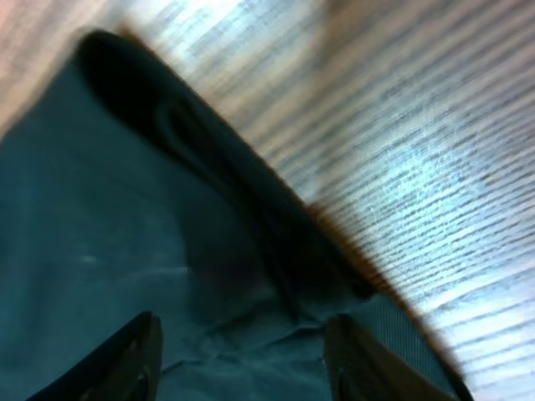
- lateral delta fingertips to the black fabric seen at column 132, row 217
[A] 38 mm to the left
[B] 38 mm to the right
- A
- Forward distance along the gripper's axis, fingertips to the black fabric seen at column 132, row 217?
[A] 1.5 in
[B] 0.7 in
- A
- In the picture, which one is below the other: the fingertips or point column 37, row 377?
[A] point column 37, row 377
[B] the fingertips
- A
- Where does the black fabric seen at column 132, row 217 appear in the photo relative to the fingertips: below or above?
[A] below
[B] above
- B
